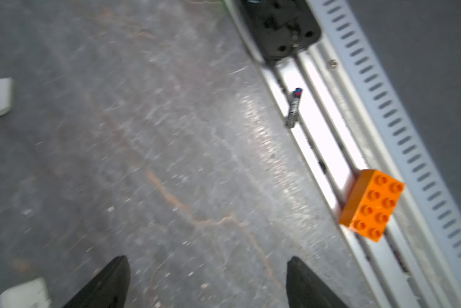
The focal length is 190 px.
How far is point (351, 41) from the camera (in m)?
0.22
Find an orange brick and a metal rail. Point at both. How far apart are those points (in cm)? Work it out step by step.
Orange brick: at (372, 205), depth ≈ 19.3 cm
Metal rail: at (321, 149), depth ≈ 21.7 cm
Gap across the image ≈ 6.5 cm
Depth gap = 21.7 − 19.3 = 2.4 cm
Total distance = √(gap across the image² + depth gap²) = √(6.5² + 2.4²) = 6.9 cm
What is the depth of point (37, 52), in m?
0.22
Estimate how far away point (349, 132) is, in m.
0.22
